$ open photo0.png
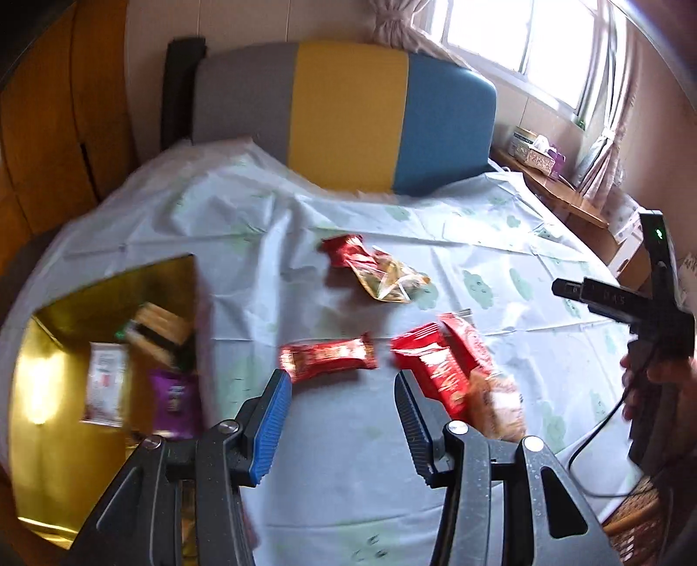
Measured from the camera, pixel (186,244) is 322 mm away.
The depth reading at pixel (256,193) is 428 mm.
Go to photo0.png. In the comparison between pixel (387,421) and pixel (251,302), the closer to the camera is pixel (387,421).
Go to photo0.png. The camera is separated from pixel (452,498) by 48 mm.
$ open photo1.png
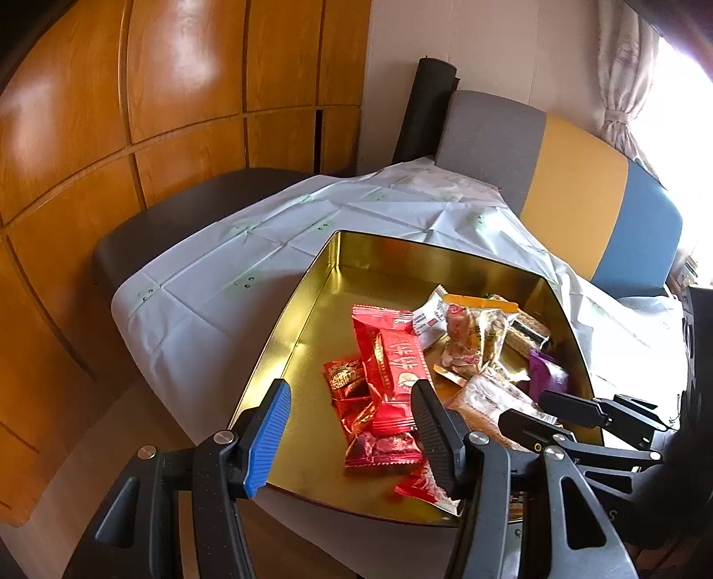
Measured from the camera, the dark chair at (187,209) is 486 mm away.
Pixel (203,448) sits 67 mm from the camera.
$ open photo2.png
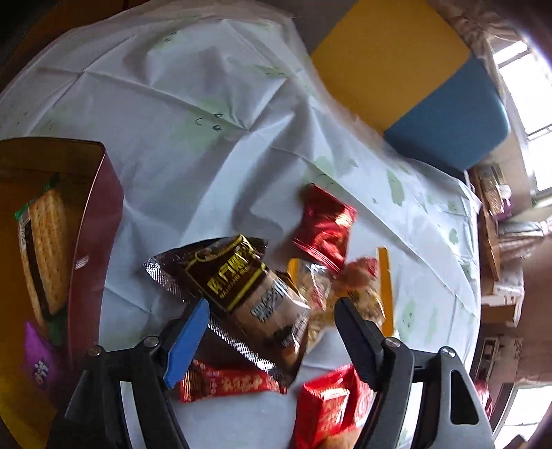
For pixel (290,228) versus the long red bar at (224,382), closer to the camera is the long red bar at (224,382).
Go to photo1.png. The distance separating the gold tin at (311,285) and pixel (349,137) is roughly 1238 mm.
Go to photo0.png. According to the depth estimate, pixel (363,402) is 216 mm from the camera.
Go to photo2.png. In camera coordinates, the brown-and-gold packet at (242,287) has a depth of 117 mm.
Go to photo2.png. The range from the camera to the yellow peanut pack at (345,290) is 152 mm.
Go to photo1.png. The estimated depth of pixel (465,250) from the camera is 394 mm.
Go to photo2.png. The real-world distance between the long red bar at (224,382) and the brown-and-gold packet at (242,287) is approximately 66 mm.
